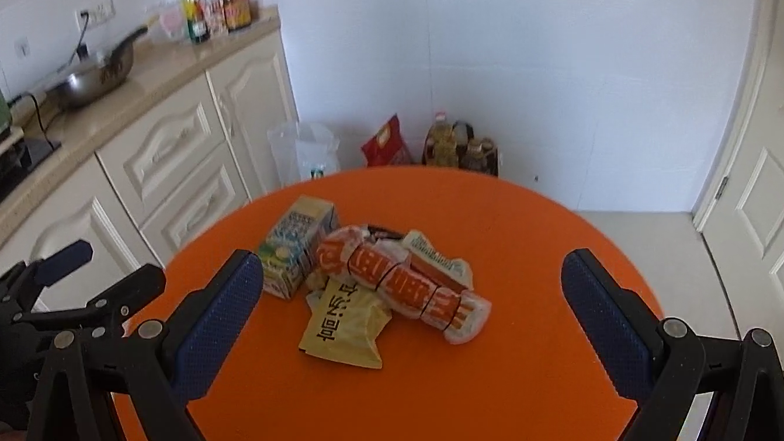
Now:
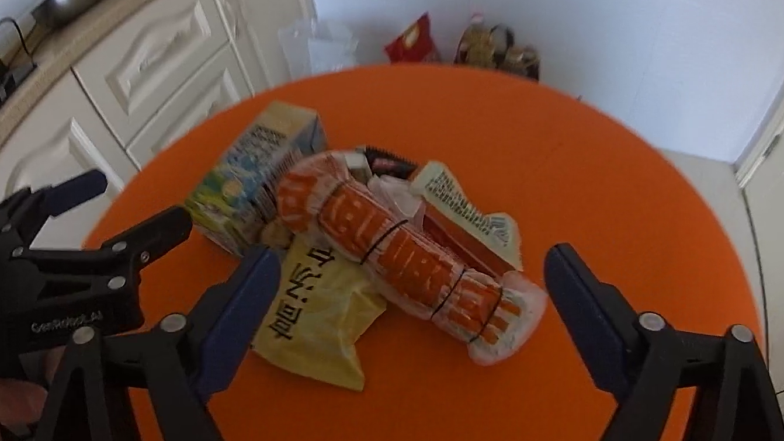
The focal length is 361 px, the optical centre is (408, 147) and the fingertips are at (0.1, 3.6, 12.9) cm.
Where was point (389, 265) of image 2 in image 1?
[393, 286]
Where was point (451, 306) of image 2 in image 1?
[431, 307]
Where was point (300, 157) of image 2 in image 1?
[325, 232]
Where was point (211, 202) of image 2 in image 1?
[269, 261]
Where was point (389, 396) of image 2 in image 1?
[398, 370]
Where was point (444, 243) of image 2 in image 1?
[423, 275]
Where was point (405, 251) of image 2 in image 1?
[402, 278]
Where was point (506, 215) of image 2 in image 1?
[461, 260]
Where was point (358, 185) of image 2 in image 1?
[370, 244]
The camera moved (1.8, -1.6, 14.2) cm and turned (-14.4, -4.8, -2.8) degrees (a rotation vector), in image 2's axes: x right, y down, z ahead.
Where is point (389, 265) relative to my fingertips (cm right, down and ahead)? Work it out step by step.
Match in image 1: (393, 286)
Lens distortion: too large to triangulate
Depth ≈ 17.3 cm
Right of the camera ≈ -0.9 cm
Down from the camera ≈ 5.9 cm
Offset = (right, down, depth) - fingertips = (-0.9, 5.9, 17.3) - (0.1, 3.6, 12.9) = (-1.0, 2.3, 4.4) cm
Between the fingers? no
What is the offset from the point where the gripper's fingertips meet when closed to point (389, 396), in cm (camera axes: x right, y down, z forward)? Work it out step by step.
Match in image 1: (398, 370)
Lens distortion: large, but it mostly cancels out here
Corrected for the turn = (398, 370) rotated by (14.4, 4.8, 2.8) degrees = (420, 260)
Parallax in y = 260 - 396 = -136 px
Pixels from centre = 260 - 147 = 113 px
Depth = (focal length * move down - pixels from centre * move ahead) / parallax = (361 * (-1.6) - 113 * 14.2) / (-136) = (-577.6 - 1604.6) / (-136) = -2182.2 / (-136) = 16.0 cm
Right of the camera ≈ -1.0 cm
Down from the camera ≈ 13.4 cm
Offset = (right, down, depth) - fingertips = (-1.0, 13.4, 16.0) - (0.1, 3.6, 12.9) = (-1.1, 9.8, 3.1) cm
Between the fingers? no
